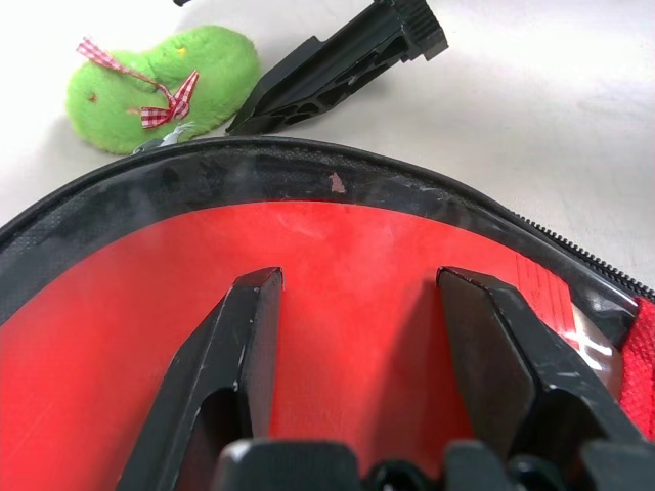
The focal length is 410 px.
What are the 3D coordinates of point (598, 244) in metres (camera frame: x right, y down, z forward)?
(0.086, -0.001, 0.127)

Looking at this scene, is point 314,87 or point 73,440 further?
point 314,87

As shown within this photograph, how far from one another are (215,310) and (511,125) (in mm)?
139

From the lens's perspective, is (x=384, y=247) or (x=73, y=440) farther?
(x=384, y=247)

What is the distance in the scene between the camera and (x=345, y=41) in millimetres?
157

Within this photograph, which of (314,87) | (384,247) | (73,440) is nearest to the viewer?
(73,440)

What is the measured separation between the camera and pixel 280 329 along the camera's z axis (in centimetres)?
10.6

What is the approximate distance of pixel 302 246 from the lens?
0.402 feet

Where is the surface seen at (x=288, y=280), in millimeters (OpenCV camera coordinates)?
(-11, 9, 116)

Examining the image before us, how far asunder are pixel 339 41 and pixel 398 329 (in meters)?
0.12

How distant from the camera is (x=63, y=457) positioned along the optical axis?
0.09 meters

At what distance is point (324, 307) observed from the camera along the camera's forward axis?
110 mm

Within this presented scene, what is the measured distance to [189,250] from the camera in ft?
0.40

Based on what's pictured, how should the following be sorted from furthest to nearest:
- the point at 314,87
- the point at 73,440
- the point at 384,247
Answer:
1. the point at 314,87
2. the point at 384,247
3. the point at 73,440

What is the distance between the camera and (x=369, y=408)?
0.09 meters

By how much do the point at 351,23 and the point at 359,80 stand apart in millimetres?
22

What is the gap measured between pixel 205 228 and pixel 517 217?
9.6 centimetres

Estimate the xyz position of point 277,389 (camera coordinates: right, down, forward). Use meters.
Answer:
(-0.011, 0.033, 0.095)

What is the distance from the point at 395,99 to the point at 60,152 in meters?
0.14

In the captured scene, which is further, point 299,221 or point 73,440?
point 299,221

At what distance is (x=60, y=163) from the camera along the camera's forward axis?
0.15 meters

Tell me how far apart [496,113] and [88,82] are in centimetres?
16.7

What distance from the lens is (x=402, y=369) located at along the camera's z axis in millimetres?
99
